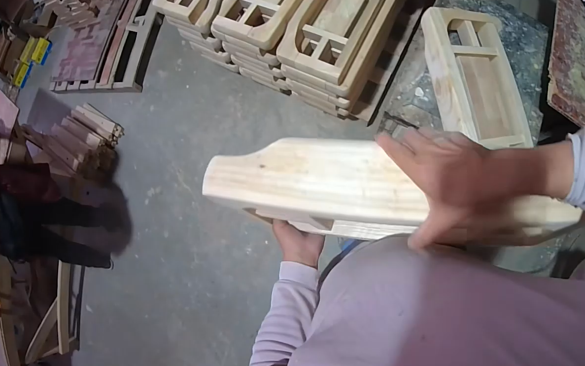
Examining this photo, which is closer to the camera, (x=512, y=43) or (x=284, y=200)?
(x=284, y=200)

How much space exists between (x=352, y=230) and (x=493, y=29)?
706 millimetres

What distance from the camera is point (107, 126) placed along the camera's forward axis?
5.029ft

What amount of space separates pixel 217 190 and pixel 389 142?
23.9cm

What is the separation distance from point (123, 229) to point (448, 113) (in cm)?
164.1

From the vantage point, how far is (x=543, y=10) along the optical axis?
123.0cm

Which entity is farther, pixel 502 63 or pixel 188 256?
pixel 188 256

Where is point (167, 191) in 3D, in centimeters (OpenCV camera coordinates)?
(-64.4, 6.5, 146.9)

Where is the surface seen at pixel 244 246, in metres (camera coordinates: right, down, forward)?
(-0.229, 0.301, 1.394)

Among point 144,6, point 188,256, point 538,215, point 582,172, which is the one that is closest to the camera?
point 582,172

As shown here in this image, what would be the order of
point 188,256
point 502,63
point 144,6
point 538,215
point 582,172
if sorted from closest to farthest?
1. point 582,172
2. point 538,215
3. point 502,63
4. point 188,256
5. point 144,6

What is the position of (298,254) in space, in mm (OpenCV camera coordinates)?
(8, 127, 527)

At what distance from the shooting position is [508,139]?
620mm

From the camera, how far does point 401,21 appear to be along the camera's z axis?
4.140 ft

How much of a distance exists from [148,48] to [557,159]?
1.905 m

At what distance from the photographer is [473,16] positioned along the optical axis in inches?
24.74

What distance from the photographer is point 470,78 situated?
2.121 ft

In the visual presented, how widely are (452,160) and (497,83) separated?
1.944ft

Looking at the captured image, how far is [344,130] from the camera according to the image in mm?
1380

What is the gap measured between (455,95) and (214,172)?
1.846 feet

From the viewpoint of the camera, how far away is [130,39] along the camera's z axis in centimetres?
151.4

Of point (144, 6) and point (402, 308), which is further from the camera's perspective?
point (144, 6)

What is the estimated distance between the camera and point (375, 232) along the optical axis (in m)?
0.519
